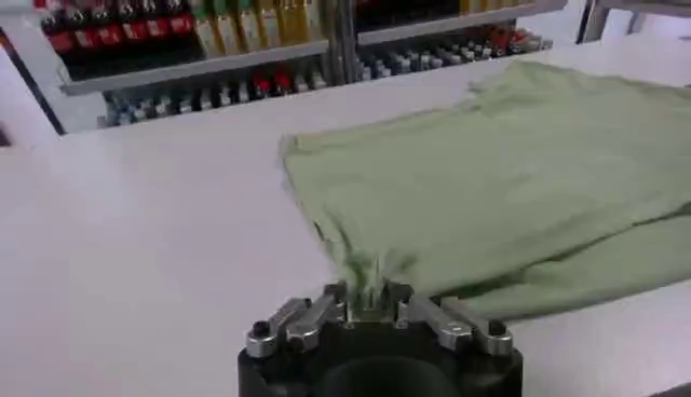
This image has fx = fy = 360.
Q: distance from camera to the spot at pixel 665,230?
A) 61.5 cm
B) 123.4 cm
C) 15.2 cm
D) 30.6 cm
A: D)
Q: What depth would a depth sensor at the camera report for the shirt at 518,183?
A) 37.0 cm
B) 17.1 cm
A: A)
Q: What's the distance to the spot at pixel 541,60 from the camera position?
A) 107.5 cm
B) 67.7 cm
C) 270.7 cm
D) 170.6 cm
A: B)
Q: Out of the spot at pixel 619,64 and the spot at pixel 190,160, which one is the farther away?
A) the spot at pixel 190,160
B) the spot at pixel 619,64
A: B)
